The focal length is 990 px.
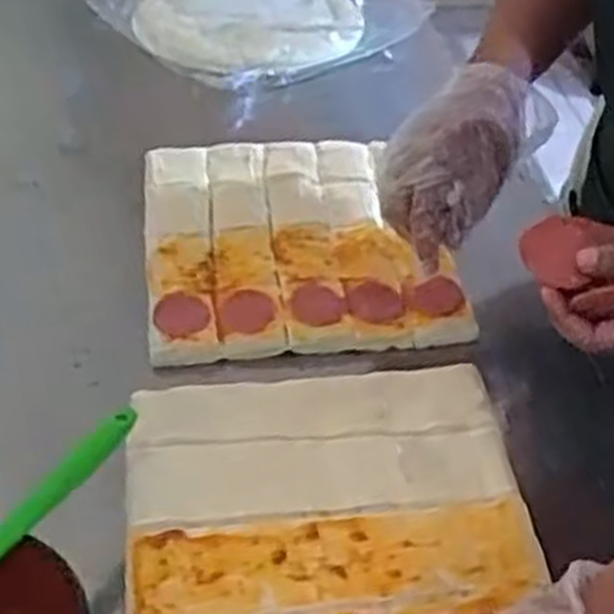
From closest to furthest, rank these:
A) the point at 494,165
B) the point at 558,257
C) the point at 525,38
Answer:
the point at 558,257 < the point at 494,165 < the point at 525,38

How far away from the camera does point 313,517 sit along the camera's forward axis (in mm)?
622

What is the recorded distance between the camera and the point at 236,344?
29.37 inches

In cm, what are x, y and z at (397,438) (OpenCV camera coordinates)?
(6.2, 9.0, 67.3)

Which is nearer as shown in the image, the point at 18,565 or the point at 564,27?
the point at 18,565

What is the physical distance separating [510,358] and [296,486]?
0.378m

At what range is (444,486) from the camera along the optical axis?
64.5 centimetres

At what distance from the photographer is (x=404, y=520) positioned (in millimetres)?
622

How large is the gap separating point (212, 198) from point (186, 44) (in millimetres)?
402

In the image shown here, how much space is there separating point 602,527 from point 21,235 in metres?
0.499

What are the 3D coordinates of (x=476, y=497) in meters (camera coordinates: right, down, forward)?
(0.111, 0.124, 0.638)

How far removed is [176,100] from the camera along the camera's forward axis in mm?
1231

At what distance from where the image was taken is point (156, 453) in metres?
0.653

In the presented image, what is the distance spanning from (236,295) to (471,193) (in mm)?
200

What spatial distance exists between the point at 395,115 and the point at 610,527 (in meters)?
0.786

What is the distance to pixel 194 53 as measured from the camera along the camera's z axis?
1189 mm

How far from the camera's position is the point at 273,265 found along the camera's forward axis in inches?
31.22

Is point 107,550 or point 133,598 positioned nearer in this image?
point 133,598

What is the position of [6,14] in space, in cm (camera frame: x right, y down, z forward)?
(-37.0, -36.1, 125.6)

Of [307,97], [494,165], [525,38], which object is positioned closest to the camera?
[494,165]

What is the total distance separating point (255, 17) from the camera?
125.5 centimetres

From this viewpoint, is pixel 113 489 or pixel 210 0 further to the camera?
pixel 210 0

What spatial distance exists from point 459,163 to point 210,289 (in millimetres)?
223
